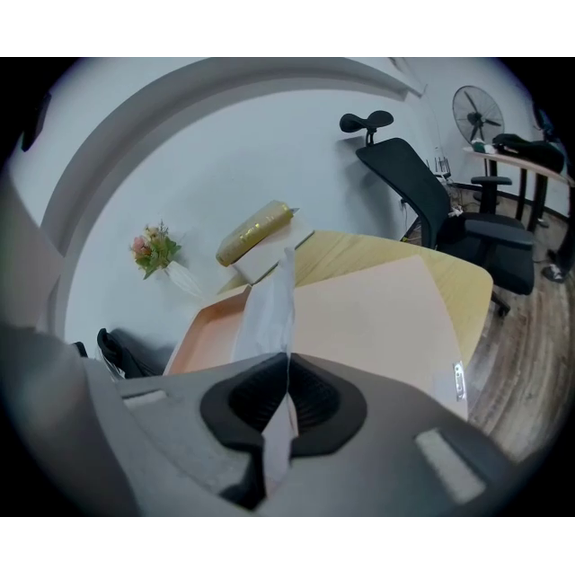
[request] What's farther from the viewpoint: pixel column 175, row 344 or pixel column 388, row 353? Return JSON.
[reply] {"estimate": "pixel column 175, row 344"}
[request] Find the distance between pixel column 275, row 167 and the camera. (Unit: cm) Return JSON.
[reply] {"estimate_cm": 44.5}
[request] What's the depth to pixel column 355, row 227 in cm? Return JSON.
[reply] {"estimate_cm": 73.3}
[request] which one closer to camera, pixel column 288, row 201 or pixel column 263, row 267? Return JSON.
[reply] {"estimate": "pixel column 263, row 267"}
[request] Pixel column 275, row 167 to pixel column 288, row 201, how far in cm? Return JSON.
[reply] {"estimate_cm": 15.3}
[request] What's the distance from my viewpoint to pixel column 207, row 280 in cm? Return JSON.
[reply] {"estimate_cm": 51.3}
